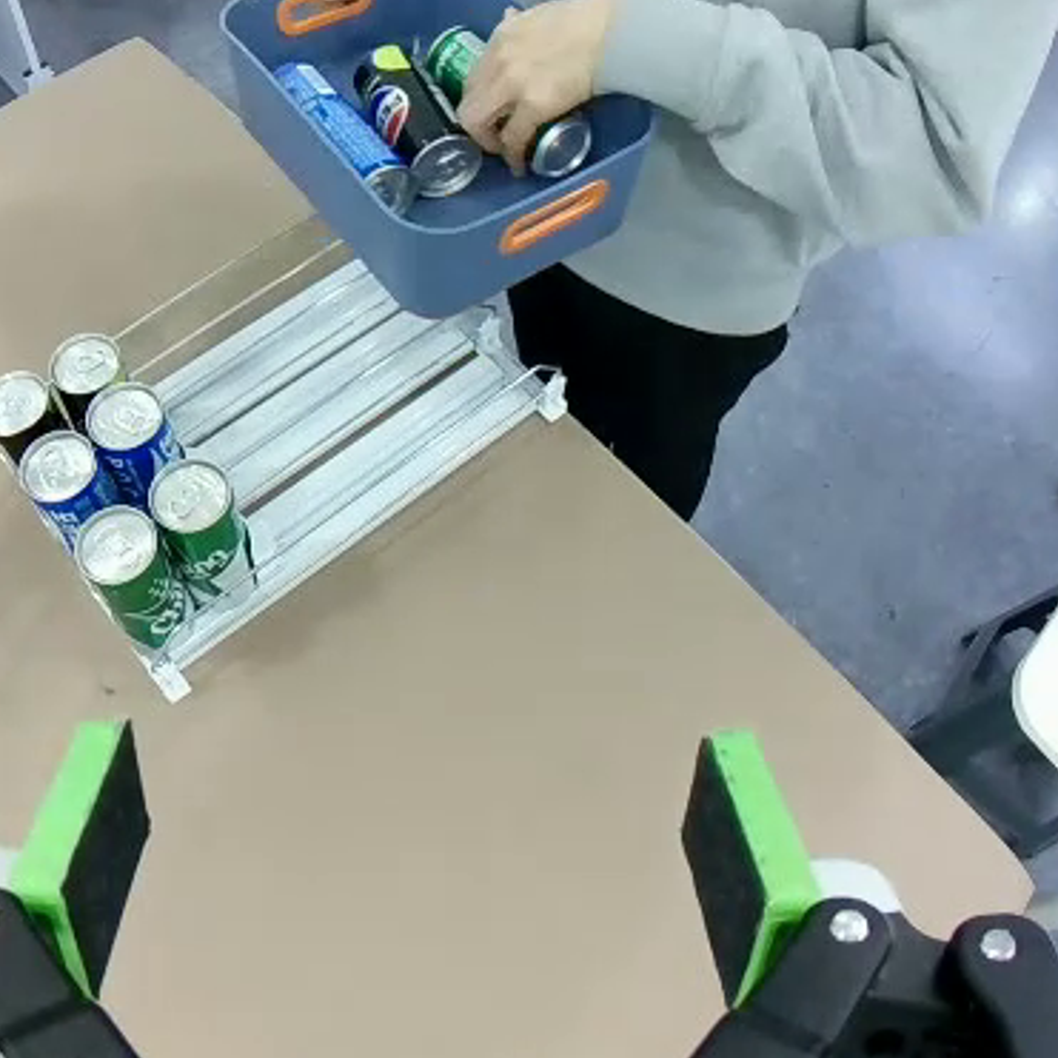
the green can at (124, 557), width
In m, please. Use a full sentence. The green can at (124, 557) is approximately 0.05 m in width.
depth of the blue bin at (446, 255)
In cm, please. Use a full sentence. The blue bin at (446, 255) sits 59 cm from the camera.
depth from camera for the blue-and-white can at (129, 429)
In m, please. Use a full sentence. The depth of the blue-and-white can at (129, 429) is 0.64 m.
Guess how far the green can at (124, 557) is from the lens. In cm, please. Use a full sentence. The green can at (124, 557) sits 60 cm from the camera.
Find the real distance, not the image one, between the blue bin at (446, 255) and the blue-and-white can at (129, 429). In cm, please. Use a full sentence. The blue-and-white can at (129, 429) lies at a distance from the blue bin at (446, 255) of about 23 cm.
